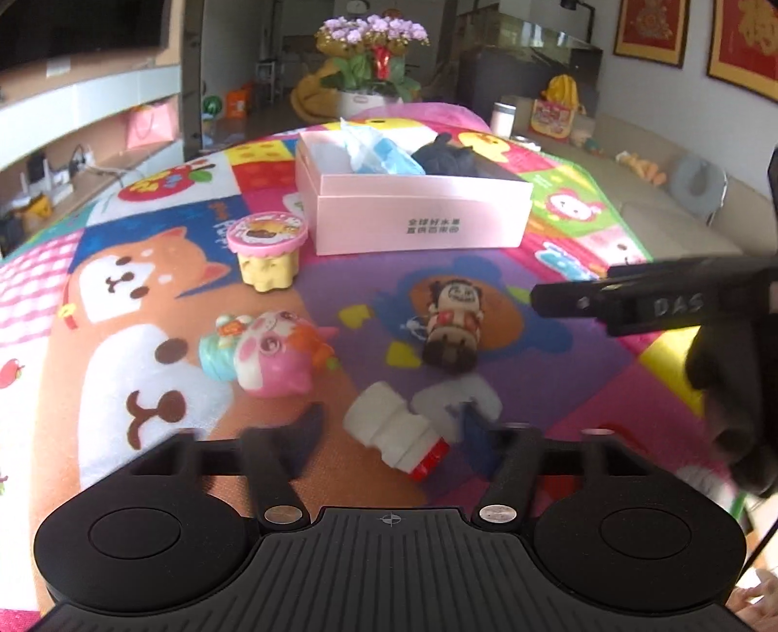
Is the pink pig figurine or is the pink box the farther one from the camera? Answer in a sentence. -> Of the pink pig figurine and the pink box, the one farther from the camera is the pink box.
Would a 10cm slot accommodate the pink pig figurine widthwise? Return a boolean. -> true
